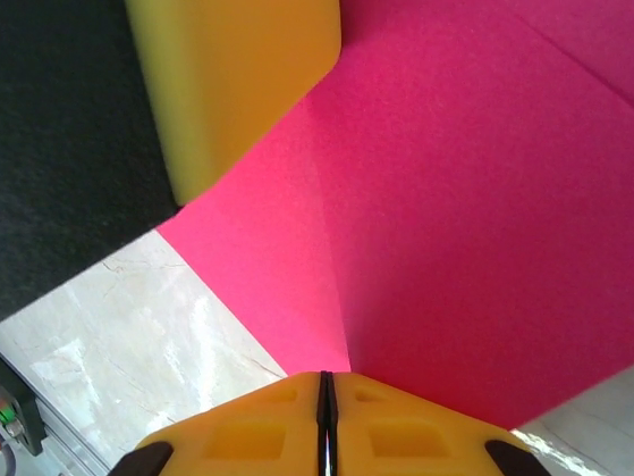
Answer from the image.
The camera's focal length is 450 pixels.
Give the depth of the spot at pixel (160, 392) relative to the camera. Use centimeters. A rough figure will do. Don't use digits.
seventeen centimetres

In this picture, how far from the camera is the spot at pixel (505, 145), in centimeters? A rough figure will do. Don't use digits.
six centimetres

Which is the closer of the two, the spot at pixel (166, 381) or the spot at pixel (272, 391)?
the spot at pixel (272, 391)

